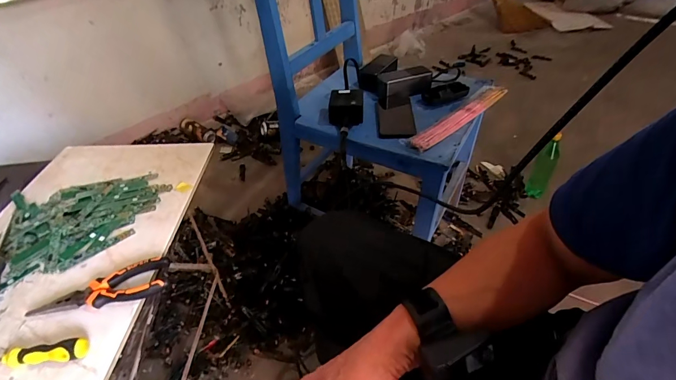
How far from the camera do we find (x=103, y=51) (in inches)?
45.62

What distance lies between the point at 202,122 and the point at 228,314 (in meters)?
0.76

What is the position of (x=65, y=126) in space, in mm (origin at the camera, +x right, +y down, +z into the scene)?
(-892, -206, 1175)

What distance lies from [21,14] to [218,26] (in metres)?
0.54

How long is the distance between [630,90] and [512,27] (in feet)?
1.58

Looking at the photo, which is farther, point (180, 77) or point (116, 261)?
point (180, 77)

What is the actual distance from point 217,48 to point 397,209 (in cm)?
87.2

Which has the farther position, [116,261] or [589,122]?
[589,122]

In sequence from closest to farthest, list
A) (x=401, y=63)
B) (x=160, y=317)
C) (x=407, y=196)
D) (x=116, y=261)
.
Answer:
(x=116, y=261), (x=160, y=317), (x=407, y=196), (x=401, y=63)

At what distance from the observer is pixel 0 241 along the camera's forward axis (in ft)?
1.65

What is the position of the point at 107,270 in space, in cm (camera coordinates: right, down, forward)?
(-30.1, 10.5, 47.0)

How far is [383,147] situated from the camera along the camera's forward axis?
2.246 feet

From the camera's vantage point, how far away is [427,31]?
1388 mm

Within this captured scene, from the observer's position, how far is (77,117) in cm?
119.2

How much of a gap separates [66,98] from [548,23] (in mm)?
1721

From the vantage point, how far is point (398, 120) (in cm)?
83.0

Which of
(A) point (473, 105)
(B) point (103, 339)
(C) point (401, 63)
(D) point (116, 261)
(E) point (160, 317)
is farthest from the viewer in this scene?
(C) point (401, 63)

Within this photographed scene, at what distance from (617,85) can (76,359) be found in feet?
5.45

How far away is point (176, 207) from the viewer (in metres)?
0.56

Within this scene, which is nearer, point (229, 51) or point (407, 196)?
point (407, 196)

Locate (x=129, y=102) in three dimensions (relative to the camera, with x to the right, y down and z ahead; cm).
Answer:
(-74.5, -31.4, 128.2)

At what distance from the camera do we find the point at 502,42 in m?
1.36

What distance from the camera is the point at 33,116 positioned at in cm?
110.9
